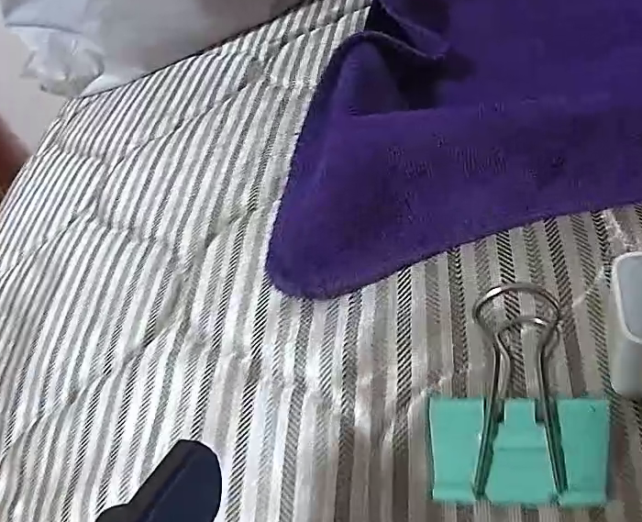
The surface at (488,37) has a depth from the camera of 24 cm.
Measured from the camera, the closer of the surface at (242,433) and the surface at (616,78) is the surface at (242,433).
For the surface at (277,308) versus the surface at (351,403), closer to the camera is the surface at (351,403).
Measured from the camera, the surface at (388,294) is 17 cm away.
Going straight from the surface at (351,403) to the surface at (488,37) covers 19 cm.
